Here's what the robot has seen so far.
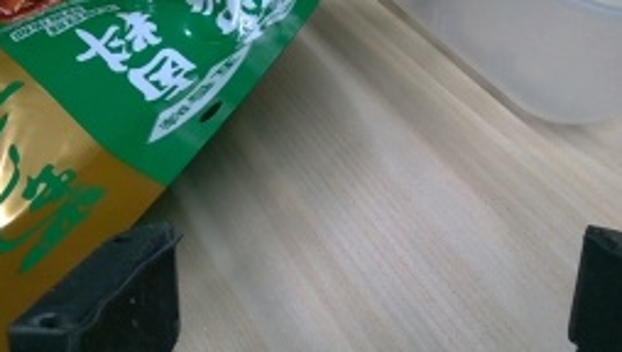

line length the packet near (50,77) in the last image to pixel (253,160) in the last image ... 6.9 centimeters
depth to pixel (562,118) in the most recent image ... 16.6 centimeters
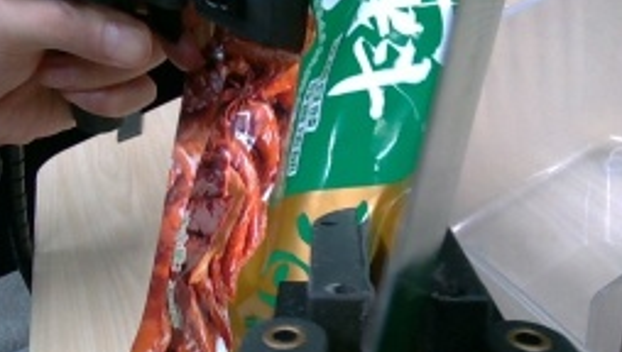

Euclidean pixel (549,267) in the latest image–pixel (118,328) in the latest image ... 21.8 centimeters
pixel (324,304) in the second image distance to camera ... 7.5 centimeters
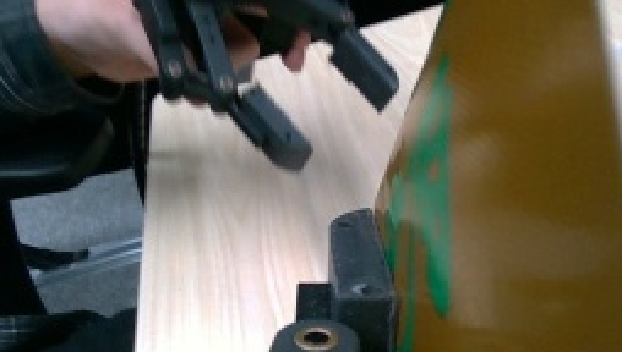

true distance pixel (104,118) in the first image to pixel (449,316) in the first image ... 11.7 centimeters
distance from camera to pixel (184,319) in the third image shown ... 29.4 centimeters
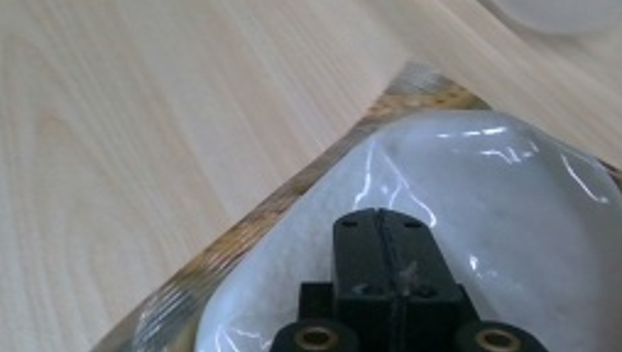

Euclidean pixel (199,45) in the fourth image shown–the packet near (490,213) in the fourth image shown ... 11.5 centimeters
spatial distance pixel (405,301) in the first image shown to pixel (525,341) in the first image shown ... 3.2 centimeters
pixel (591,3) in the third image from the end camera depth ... 24.4 centimeters
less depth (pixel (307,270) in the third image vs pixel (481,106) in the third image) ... pixel (481,106) in the third image
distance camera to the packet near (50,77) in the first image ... 17.2 centimeters
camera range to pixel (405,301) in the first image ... 14.1 centimeters
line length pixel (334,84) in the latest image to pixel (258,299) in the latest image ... 7.9 centimeters
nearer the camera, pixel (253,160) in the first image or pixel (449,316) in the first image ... pixel (449,316) in the first image
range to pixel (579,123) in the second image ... 27.9 centimeters
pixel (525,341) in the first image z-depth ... 13.3 centimeters
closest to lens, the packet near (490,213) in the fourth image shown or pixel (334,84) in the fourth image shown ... the packet near (490,213) in the fourth image shown
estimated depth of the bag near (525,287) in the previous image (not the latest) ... 5.5 centimeters
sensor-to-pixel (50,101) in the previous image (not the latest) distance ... 35.4 centimeters
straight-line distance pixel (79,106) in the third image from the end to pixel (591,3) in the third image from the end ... 23.4 centimeters
